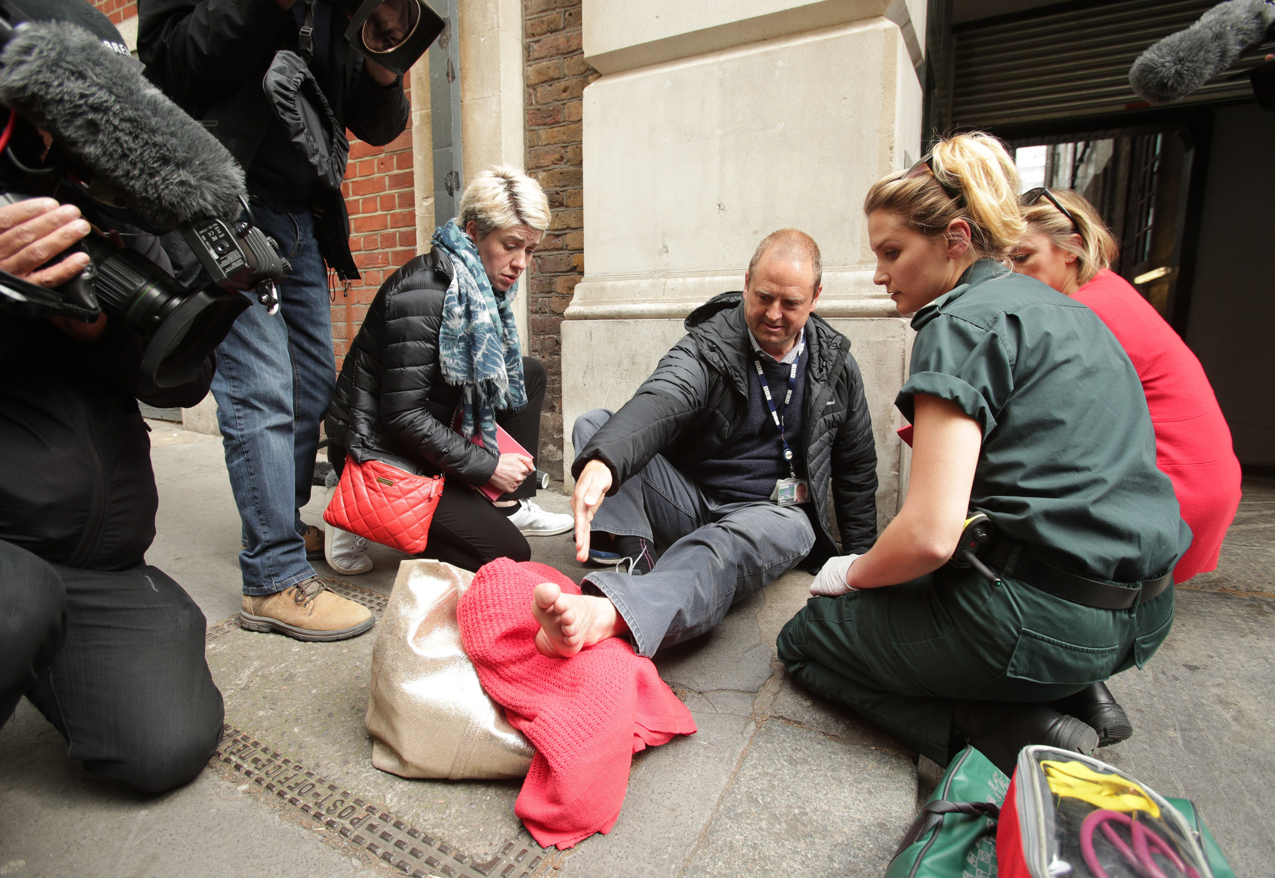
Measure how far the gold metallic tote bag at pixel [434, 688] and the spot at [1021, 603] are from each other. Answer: Around 84.5 centimetres.
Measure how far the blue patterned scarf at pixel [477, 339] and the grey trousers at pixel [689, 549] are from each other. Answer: Around 67.2 centimetres.
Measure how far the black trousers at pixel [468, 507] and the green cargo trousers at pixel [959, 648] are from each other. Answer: Around 107.0 centimetres.
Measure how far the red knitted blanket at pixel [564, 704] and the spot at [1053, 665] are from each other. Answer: Around 68.9 centimetres.
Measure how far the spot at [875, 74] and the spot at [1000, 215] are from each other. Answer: Around 100.7 centimetres.
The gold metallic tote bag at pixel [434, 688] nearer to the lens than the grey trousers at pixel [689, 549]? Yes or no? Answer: Yes.
